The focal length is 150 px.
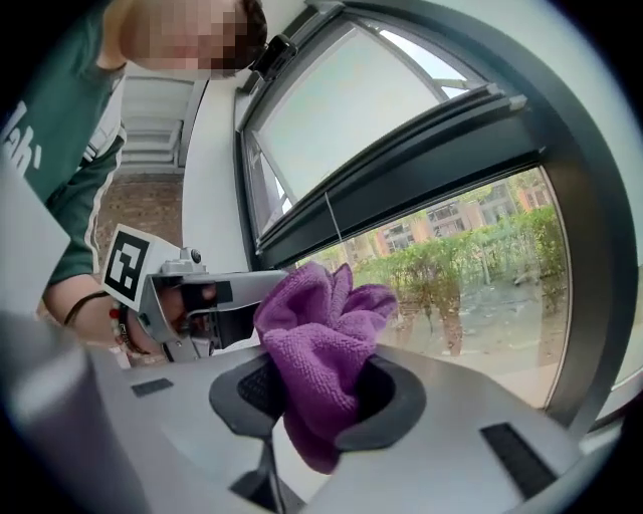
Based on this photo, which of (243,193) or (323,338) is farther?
(243,193)

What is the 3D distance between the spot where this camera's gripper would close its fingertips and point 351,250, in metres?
0.342

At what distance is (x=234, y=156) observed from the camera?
2.068 feet

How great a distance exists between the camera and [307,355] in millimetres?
68

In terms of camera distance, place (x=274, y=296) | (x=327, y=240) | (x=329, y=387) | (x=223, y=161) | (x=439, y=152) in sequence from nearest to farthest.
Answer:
(x=329, y=387) < (x=274, y=296) < (x=439, y=152) < (x=327, y=240) < (x=223, y=161)

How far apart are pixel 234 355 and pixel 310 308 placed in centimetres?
5.4

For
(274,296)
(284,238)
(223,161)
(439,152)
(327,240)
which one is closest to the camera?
(274,296)

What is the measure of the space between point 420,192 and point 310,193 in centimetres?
24.3

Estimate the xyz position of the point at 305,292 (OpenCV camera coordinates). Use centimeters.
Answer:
(-1.0, 2.0, 9.4)

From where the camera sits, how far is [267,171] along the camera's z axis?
0.689 m

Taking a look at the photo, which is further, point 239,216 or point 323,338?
point 239,216

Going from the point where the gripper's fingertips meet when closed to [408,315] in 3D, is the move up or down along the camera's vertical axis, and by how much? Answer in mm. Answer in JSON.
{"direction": "down", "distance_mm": 86}

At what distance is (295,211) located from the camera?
1.320 ft

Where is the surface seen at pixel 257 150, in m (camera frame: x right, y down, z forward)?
(-0.339, -0.587, 0.668)

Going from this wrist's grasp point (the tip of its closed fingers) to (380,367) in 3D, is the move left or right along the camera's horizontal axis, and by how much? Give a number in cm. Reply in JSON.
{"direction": "right", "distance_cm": 3.5}

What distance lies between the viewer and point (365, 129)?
0.384 m

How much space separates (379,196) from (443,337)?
352 millimetres

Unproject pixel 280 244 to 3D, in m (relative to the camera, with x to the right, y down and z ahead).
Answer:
(-0.134, -0.053, 0.489)

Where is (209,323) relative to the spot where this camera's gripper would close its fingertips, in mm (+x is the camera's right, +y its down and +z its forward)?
(-114, 15, 29)

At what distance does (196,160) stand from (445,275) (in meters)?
0.991

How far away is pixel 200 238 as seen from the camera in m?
0.485

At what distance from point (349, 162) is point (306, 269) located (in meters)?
0.278

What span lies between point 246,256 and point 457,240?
0.694m

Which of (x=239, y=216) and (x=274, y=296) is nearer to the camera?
(x=274, y=296)

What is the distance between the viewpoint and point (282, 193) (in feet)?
2.257

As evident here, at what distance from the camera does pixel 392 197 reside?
0.785ft

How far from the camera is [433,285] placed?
11.58 inches
